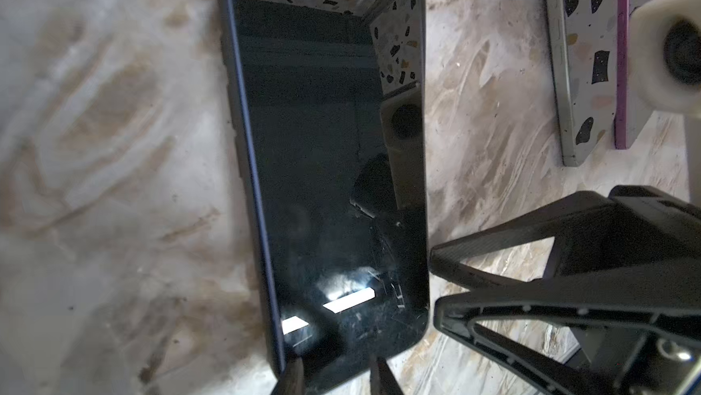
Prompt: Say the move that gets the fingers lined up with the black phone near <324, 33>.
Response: Left 0.3 centimetres, up 10.1 centimetres.

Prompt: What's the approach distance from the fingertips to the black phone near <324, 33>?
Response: About 5.3 centimetres.

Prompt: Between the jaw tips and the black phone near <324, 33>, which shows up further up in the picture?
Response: The black phone near <324, 33>.

